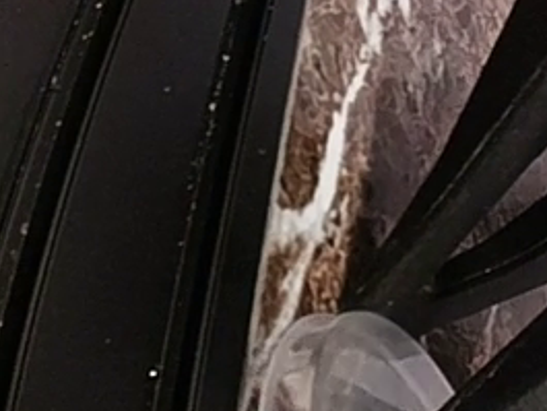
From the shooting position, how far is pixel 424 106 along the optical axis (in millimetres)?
177

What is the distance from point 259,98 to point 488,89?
44 mm

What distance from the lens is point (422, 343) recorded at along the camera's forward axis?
15.4 cm

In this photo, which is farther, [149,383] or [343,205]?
[343,205]

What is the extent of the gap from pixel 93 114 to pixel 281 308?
0.158ft

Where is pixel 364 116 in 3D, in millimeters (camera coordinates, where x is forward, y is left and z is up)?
(158, -20, 20)

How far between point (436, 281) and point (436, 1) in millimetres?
94

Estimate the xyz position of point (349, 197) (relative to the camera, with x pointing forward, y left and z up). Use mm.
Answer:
(148, -16, 2)

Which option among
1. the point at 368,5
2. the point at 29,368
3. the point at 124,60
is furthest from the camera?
the point at 368,5

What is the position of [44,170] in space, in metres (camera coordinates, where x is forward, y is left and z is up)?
(0.103, 0.034, 0.005)

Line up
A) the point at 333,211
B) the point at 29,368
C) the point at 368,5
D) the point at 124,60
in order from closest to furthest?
the point at 29,368, the point at 124,60, the point at 333,211, the point at 368,5

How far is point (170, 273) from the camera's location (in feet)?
0.368

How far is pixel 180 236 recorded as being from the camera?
0.116m

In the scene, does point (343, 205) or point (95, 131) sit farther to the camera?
point (343, 205)

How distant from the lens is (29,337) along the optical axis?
0.093 metres

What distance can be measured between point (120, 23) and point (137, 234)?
0.036 m

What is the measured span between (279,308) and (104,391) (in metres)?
0.039

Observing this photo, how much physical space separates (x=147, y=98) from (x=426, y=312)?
2.74 inches

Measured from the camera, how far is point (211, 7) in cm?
13.3

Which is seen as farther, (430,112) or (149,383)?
(430,112)

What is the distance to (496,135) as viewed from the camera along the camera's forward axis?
0.118m

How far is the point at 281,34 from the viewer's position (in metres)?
0.145

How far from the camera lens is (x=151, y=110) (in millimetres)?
117
